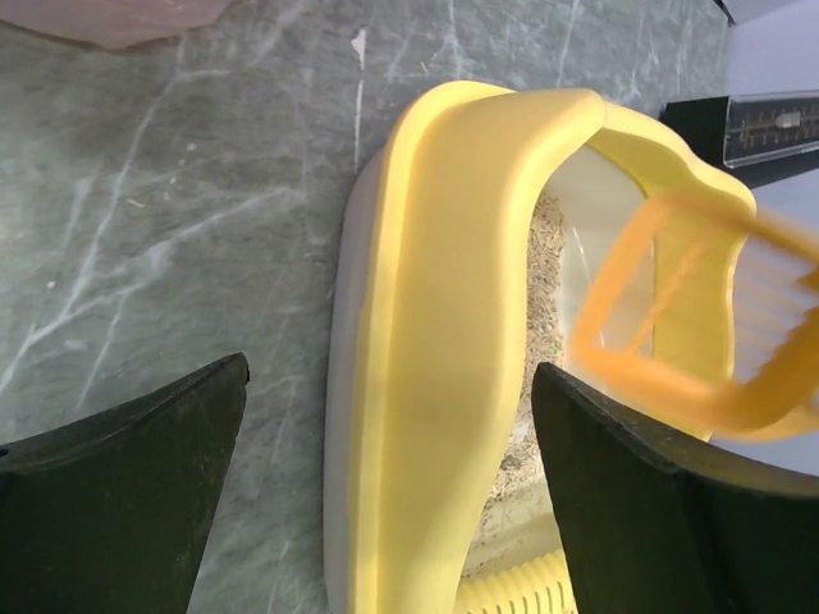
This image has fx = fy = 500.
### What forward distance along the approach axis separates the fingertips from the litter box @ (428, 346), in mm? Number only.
52

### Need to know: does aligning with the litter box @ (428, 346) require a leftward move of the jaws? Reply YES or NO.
NO

